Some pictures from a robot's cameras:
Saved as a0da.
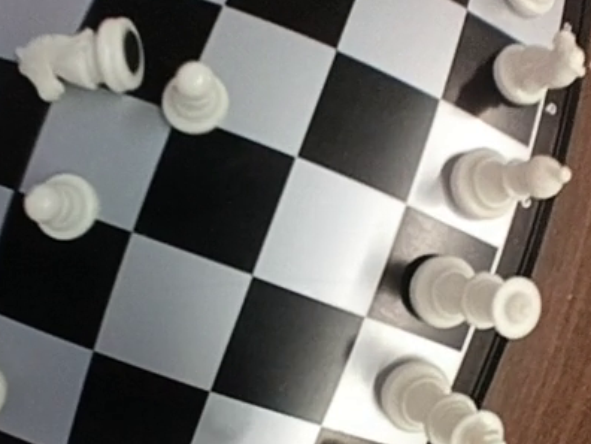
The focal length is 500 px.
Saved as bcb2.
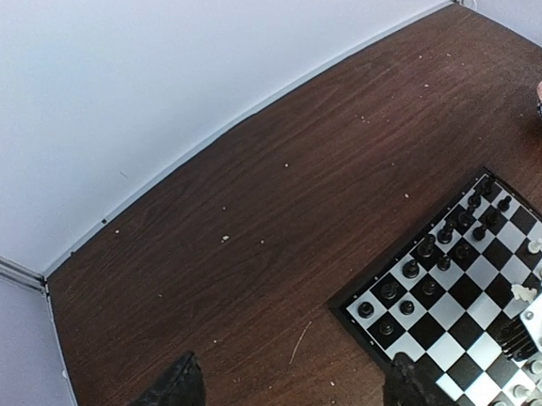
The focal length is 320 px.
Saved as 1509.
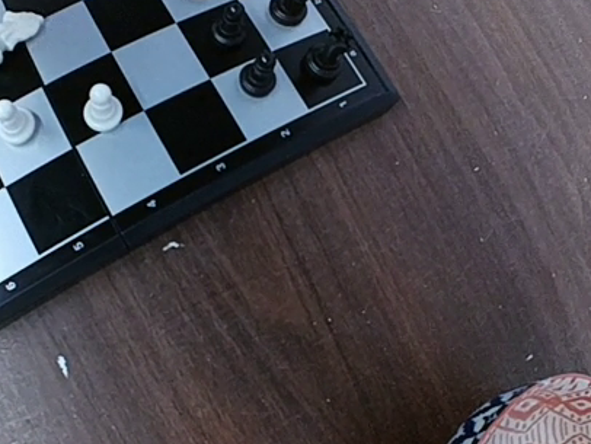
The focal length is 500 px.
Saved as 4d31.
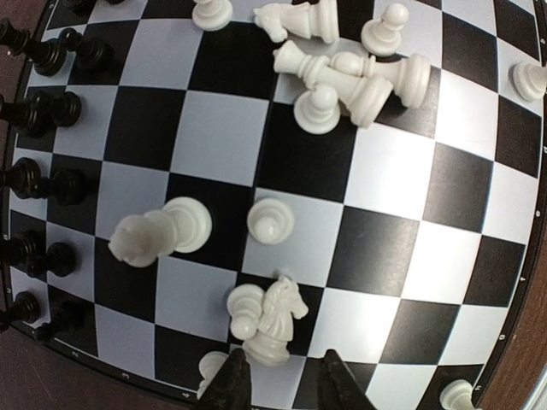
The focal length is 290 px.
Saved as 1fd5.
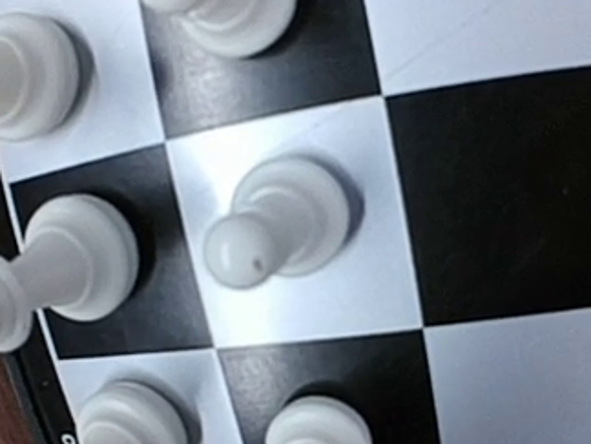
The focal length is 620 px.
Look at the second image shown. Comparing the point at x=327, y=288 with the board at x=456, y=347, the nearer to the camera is the board at x=456, y=347.
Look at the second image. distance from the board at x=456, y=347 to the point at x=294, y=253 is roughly 9 inches
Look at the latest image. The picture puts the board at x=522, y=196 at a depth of 3 inches.
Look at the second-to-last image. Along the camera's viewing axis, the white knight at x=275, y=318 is 4 inches out.
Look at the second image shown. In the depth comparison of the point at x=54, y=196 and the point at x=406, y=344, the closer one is the point at x=406, y=344.
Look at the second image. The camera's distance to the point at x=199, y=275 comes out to 17 inches.
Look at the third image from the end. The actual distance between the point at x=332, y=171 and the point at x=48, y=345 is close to 6 inches.
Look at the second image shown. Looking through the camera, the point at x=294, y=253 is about 16 inches away.
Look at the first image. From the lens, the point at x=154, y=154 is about 5 inches away.
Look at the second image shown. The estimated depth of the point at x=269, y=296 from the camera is 15 inches.
